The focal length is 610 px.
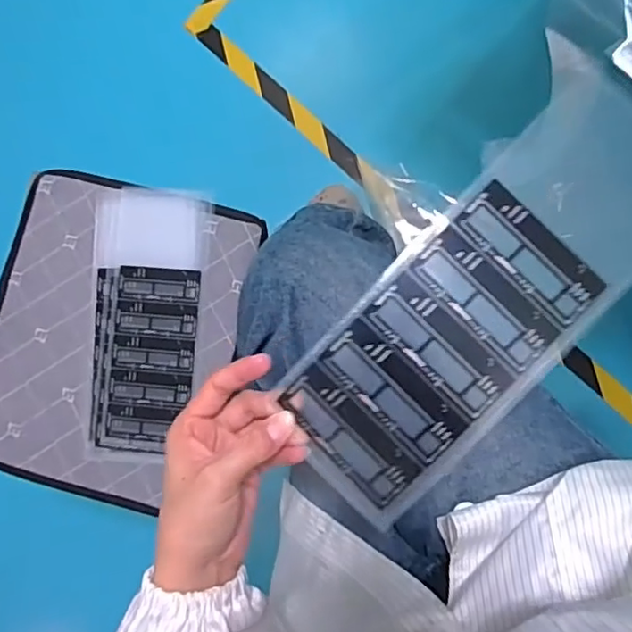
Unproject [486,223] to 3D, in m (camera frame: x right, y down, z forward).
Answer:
(0.095, -0.051, 0.341)

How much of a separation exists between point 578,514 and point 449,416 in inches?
5.70

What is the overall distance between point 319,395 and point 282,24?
949 mm

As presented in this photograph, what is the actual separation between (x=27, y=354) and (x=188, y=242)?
21.1 centimetres

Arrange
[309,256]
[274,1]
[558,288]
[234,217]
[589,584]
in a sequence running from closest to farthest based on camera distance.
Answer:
[558,288], [589,584], [309,256], [234,217], [274,1]

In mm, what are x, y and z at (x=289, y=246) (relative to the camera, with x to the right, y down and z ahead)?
(-21, -54, 482)

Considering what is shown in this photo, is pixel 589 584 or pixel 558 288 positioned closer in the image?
pixel 558 288

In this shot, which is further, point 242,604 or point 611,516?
point 611,516

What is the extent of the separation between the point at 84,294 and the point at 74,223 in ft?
0.264

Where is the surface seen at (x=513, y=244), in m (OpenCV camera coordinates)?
(0.110, -0.040, 0.341)

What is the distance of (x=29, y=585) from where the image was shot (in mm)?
1691

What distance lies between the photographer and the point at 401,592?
441mm

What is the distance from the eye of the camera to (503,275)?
34.2 cm

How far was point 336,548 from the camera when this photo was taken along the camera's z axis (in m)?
0.494

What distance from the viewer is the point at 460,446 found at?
0.344 metres

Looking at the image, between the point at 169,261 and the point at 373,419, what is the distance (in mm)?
365

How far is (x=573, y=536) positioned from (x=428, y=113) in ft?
2.636

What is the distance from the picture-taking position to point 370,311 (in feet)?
1.130

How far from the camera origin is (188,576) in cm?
34.4

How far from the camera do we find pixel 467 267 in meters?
0.343

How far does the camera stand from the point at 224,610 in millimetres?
352

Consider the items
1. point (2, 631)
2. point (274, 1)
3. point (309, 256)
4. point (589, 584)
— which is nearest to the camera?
point (589, 584)

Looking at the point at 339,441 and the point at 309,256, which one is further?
the point at 309,256
